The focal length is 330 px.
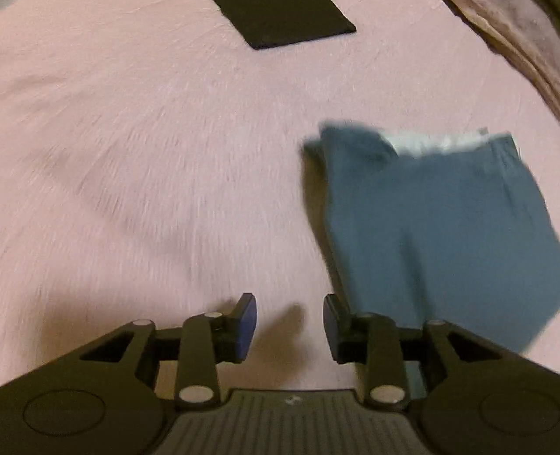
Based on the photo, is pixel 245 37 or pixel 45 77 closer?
pixel 45 77

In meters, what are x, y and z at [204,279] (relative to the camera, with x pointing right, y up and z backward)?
(-0.048, -0.032, -0.200)

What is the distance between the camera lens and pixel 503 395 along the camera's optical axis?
5.1cm

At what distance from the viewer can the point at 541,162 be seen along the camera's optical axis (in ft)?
1.191

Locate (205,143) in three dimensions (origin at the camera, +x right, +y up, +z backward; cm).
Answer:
(-5.5, 6.1, -22.9)

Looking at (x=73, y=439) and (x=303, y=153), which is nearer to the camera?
(x=73, y=439)

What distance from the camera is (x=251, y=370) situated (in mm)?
188

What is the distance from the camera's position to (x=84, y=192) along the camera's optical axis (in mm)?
194

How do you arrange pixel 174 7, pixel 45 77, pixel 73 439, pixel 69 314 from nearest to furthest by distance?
1. pixel 73 439
2. pixel 69 314
3. pixel 45 77
4. pixel 174 7

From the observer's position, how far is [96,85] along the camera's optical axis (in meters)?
0.219

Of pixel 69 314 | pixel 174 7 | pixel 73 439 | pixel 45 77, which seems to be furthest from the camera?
pixel 174 7

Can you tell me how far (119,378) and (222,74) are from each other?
0.825ft

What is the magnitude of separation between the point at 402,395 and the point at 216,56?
286 mm

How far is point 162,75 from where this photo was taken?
0.237 meters

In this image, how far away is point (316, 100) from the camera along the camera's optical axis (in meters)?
0.270

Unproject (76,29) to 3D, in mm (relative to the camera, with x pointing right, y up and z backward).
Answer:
(-204, 196, -231)

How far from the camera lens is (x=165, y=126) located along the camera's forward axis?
0.737 feet

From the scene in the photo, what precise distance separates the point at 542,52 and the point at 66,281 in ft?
2.363

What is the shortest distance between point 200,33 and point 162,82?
2.89 inches

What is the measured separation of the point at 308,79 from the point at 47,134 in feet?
0.748

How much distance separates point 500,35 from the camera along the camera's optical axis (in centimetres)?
40.6

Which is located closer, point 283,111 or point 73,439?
point 73,439

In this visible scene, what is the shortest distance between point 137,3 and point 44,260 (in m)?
0.268
